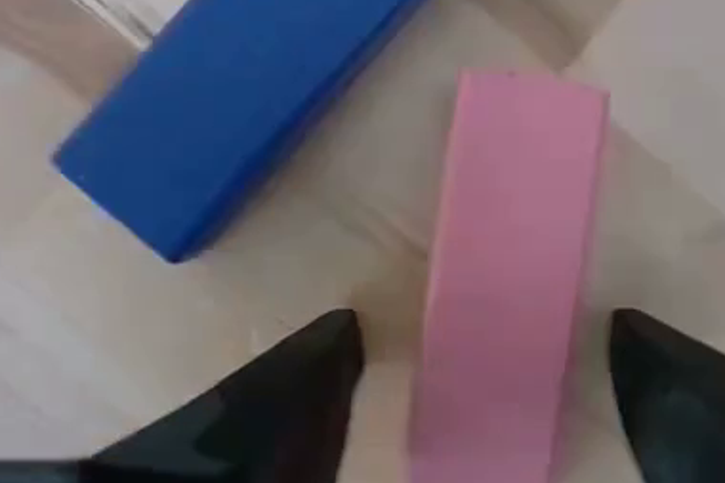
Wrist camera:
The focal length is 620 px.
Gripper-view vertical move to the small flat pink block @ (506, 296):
Up.
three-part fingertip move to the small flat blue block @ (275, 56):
3.2 centimetres left, 4.9 centimetres up, 0.4 centimetres back.
